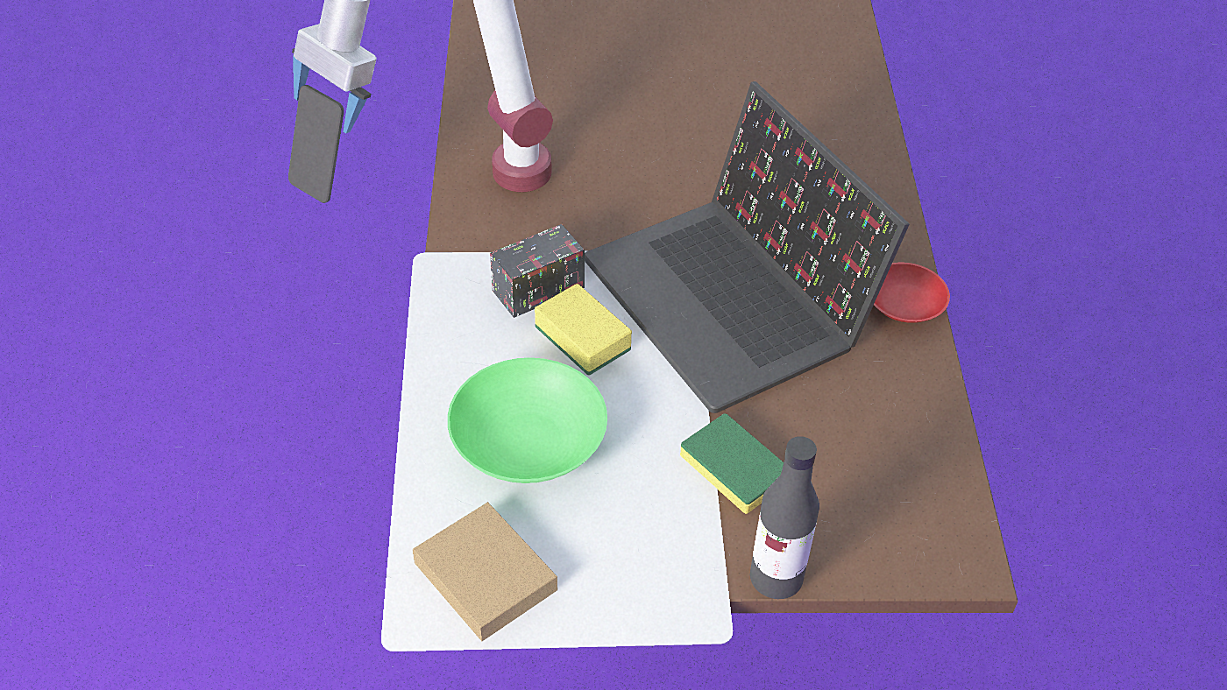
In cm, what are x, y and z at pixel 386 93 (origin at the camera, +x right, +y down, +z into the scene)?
(-56.7, -62.8, 347.2)

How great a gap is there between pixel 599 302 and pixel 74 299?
1630 millimetres

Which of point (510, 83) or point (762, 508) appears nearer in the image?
point (762, 508)

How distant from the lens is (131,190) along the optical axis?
3.206 metres

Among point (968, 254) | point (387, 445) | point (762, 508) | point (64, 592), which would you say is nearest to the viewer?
point (762, 508)

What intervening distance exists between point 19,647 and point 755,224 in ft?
4.880

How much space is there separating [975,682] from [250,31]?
2.444 metres

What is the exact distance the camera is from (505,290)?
1.805 m

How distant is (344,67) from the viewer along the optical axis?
166.5 centimetres

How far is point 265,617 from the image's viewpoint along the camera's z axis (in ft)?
8.047

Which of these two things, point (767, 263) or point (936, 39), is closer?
point (767, 263)

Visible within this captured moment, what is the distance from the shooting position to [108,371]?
283.2 cm

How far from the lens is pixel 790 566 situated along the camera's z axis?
4.902 ft

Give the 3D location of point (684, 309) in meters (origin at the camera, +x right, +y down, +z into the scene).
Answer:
(0.092, -0.046, 1.820)

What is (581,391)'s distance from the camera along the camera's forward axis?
1696 mm

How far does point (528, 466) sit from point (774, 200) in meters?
0.501

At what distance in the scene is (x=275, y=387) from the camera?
281.3 centimetres
